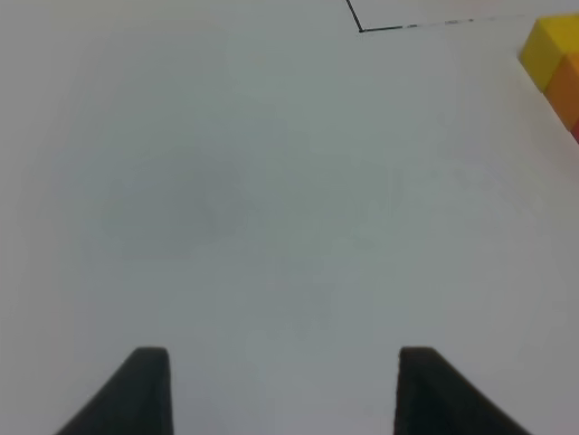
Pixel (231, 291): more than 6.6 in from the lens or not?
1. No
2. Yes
2
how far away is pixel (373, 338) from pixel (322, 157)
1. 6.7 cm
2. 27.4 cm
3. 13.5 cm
3
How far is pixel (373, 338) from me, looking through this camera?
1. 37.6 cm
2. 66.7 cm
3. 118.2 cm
1
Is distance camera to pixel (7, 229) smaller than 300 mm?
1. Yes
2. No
2
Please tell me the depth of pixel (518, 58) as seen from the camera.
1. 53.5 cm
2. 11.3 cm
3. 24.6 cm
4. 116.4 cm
1
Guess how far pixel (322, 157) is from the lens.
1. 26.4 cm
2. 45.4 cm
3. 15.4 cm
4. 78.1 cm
2
